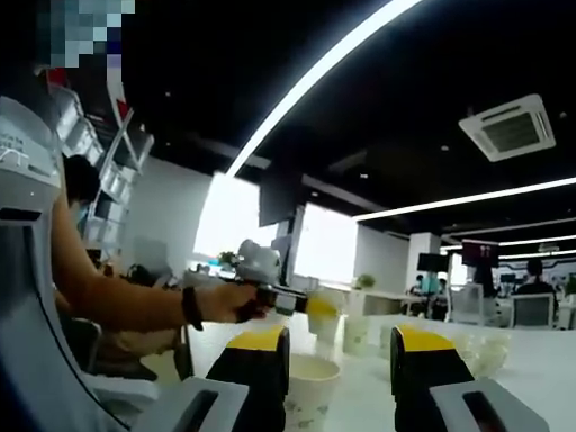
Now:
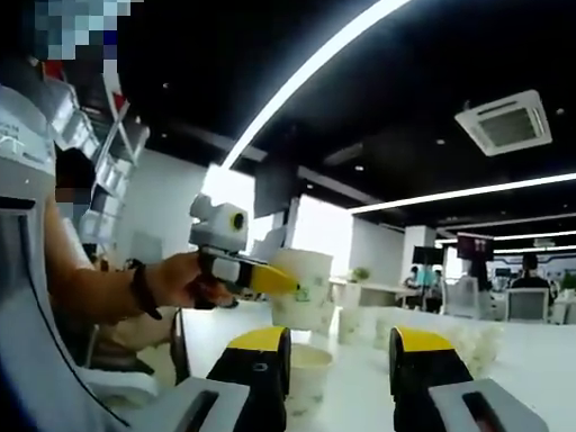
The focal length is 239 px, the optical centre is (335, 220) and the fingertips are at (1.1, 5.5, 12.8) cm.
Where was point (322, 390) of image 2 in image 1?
[328, 402]
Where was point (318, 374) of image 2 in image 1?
[325, 385]
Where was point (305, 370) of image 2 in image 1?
[311, 382]
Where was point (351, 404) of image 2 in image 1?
[356, 414]
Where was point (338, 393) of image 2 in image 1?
[343, 404]
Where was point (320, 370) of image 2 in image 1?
[326, 382]
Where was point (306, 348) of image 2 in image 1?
[311, 358]
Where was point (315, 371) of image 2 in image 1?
[321, 383]
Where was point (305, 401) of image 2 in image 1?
[311, 412]
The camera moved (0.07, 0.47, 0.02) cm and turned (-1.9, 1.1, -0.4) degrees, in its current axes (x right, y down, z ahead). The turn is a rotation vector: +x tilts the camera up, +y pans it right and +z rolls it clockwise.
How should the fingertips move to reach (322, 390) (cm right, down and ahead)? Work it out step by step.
Match in image 1: (328, 402)
Lens distortion: too large to triangulate
Depth ~ 18.6 cm
Right of the camera ~ -1.3 cm
Down from the camera ~ 16.3 cm
Offset = (right, down, depth) - fingertips = (-1.3, 16.3, 18.6) - (1.1, 5.5, 12.8) = (-2.4, 10.8, 5.8) cm
Between the fingers? no
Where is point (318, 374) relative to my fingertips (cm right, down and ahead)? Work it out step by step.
Match in image 1: (325, 385)
Lens distortion: too large to triangulate
Depth ~ 18.1 cm
Right of the camera ~ -1.5 cm
Down from the camera ~ 13.7 cm
Offset = (right, down, depth) - fingertips = (-1.5, 13.7, 18.1) - (1.1, 5.5, 12.8) = (-2.6, 8.2, 5.3) cm
Between the fingers? no
